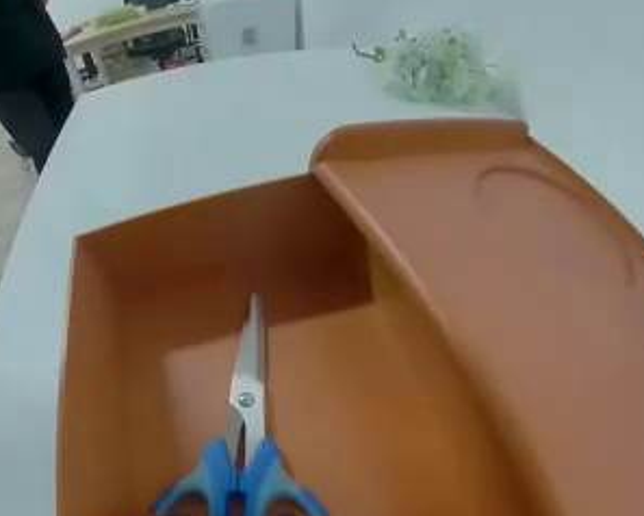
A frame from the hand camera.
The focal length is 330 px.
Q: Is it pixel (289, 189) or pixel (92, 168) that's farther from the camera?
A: Pixel (92, 168)
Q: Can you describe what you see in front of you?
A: An open orange-brown box sits on a white table, with a pair of blue-handled scissors inside it. A bunch of pale green and white flowers or foliage lies beyond the box. In the background, there is a dark-clothed figure at the left edge and another table with things on it.
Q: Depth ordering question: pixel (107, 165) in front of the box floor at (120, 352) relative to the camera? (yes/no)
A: No
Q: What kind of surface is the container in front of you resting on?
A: A white tabletop
